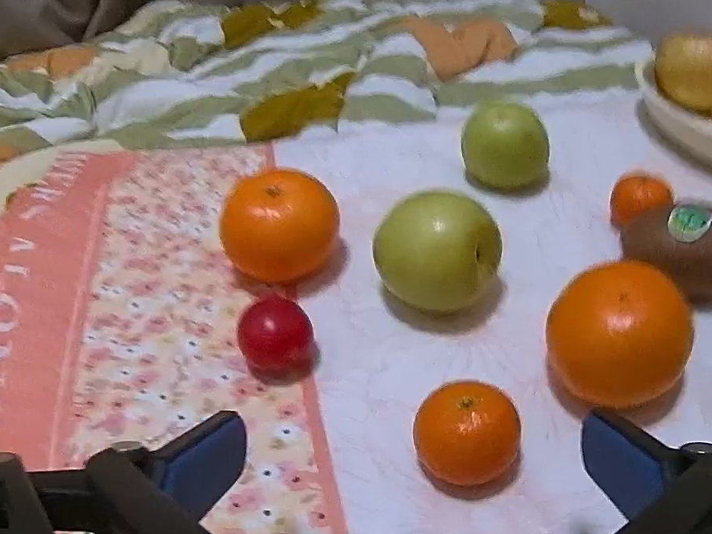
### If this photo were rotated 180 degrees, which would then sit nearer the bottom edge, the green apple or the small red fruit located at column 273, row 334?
The green apple.

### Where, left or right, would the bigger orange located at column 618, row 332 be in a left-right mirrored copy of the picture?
Left.

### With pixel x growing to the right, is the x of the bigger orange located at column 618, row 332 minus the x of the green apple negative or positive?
Positive.

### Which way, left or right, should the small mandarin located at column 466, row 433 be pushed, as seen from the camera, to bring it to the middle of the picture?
Left.

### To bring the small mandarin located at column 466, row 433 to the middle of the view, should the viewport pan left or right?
Right.

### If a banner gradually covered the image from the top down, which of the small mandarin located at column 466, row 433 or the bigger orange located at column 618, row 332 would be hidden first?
The bigger orange.

